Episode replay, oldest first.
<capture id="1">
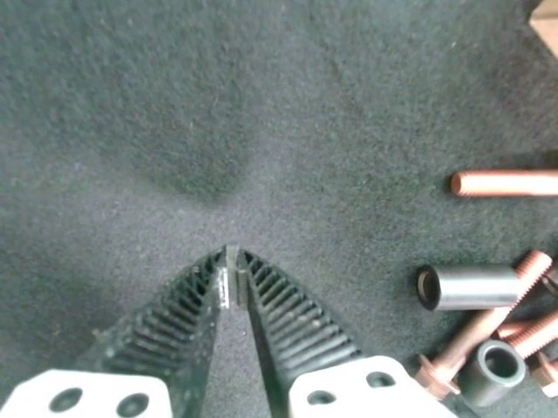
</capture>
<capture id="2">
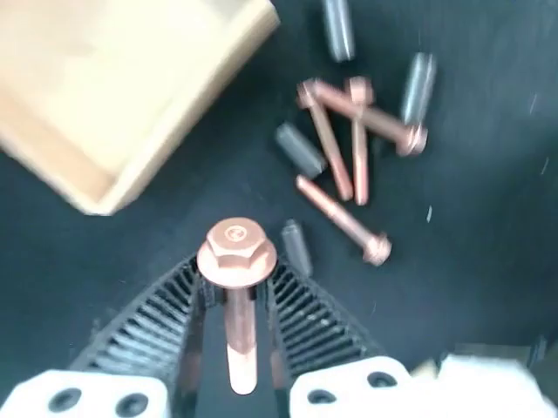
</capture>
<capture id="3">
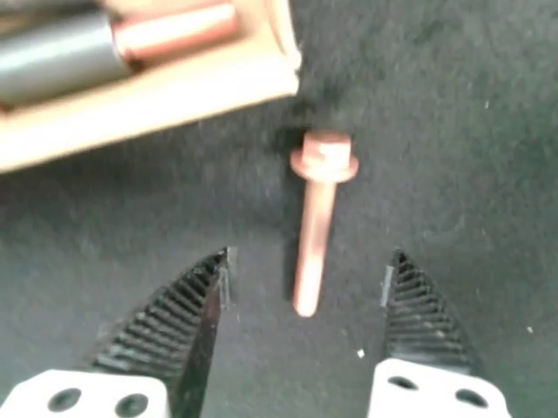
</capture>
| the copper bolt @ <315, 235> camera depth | 14.7 cm |
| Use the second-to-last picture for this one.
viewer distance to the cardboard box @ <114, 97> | 26.0 cm |
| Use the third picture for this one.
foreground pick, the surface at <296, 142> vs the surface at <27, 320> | the surface at <296, 142> |
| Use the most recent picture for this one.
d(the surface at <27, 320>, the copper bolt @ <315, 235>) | 13.4 cm |
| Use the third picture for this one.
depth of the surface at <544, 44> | 12.2 cm |
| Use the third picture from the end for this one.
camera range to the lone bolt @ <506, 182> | 15.1 cm |
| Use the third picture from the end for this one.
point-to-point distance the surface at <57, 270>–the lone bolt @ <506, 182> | 17.5 cm |
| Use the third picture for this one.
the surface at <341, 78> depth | 12.8 cm |
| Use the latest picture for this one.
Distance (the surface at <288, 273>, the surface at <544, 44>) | 11.9 cm |
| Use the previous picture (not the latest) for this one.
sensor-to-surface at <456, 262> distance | 26.0 cm |
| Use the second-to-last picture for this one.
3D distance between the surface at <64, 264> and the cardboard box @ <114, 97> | 13.7 cm |
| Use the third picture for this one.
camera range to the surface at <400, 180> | 14.4 cm |
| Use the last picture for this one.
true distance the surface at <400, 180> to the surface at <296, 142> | 4.0 cm |
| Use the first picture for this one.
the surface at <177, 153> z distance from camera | 14.4 cm |
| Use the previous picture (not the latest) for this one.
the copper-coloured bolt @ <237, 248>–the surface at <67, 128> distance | 21.5 cm |
